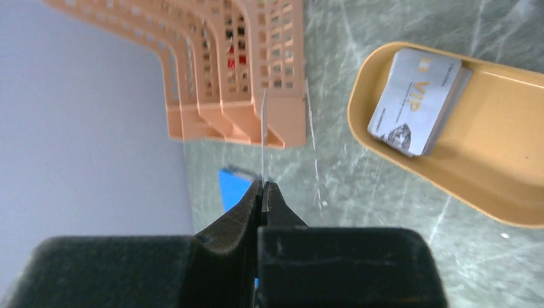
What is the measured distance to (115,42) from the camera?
2.350 ft

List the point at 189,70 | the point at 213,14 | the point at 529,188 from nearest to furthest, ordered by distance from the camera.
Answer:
the point at 529,188, the point at 213,14, the point at 189,70

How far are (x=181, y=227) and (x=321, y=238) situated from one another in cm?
83.4

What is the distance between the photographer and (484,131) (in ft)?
0.767

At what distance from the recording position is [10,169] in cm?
57.8

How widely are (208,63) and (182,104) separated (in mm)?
108

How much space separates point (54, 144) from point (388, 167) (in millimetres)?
706

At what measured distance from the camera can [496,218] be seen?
7.95 inches

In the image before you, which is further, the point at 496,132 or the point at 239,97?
the point at 239,97

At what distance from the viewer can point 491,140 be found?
0.231m

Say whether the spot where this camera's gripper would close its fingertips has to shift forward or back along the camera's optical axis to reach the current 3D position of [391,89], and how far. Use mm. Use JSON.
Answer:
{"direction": "forward", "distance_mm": 115}

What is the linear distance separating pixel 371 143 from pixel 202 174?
0.515 metres

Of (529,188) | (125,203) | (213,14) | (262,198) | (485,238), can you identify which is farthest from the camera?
(125,203)

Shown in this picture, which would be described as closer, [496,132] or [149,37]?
[496,132]

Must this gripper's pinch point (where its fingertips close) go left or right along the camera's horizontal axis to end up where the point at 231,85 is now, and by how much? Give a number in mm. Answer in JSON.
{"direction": "left", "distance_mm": 62}

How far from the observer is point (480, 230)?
24.9 centimetres

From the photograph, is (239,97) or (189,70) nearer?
(239,97)

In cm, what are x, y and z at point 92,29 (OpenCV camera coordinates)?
(-46.0, -30.8, 68.6)

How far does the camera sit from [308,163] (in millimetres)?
409

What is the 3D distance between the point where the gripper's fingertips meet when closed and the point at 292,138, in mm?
245

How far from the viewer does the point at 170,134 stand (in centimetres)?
59.4

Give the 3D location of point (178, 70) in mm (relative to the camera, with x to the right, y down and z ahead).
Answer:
(-184, -152, 516)

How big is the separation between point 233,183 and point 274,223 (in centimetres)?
47.1

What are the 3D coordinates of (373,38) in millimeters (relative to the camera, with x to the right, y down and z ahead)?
(106, -126, 306)

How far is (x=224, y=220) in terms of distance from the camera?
9.1 centimetres

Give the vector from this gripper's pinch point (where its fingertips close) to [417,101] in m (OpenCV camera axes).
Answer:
(0.131, -0.064, 0.097)

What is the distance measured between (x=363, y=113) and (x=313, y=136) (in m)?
0.108
